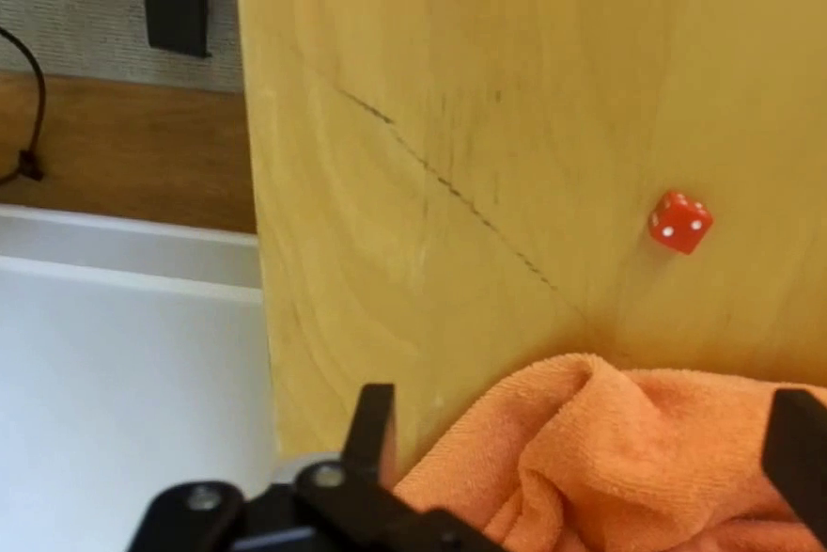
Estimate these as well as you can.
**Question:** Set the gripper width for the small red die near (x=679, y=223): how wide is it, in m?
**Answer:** About 0.019 metres.

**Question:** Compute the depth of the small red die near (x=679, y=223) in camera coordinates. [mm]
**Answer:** About 239 millimetres.

